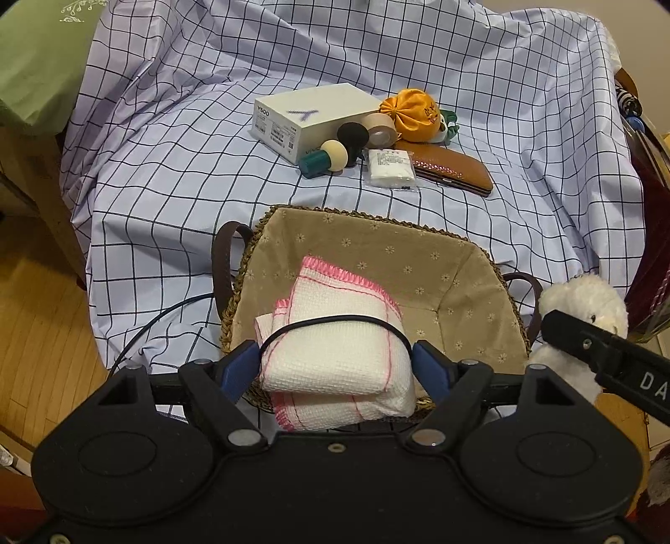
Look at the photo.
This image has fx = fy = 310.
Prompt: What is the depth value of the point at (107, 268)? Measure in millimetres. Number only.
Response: 285

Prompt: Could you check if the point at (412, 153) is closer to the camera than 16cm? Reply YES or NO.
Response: NO

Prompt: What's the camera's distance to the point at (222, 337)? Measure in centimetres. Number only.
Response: 18.7

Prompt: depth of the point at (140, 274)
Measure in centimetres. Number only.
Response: 30.3

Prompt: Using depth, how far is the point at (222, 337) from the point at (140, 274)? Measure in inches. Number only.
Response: 7.6

